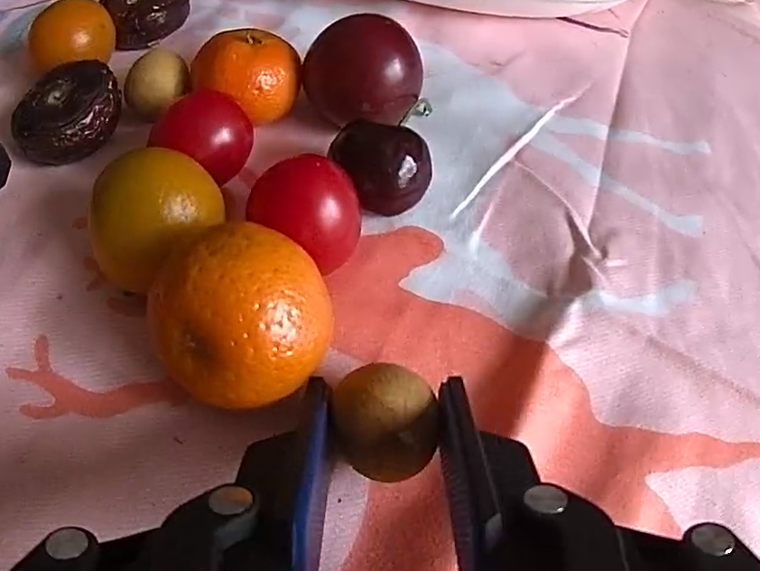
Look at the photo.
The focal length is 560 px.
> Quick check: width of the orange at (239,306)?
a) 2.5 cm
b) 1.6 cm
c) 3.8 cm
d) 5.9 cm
c
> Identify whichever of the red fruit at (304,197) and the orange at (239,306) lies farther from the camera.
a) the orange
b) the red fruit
b
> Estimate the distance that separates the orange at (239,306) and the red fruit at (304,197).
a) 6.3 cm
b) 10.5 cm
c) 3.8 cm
c
